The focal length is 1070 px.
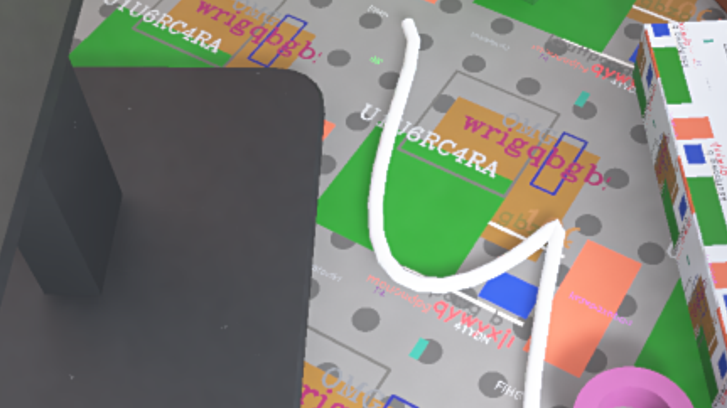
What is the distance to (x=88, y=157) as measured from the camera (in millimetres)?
456

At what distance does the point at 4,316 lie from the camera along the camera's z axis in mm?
469

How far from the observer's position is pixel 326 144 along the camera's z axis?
53.1cm

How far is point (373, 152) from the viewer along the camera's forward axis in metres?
0.526

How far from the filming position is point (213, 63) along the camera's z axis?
56.6cm

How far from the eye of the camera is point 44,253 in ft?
1.470

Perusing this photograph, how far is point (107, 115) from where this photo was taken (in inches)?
21.05
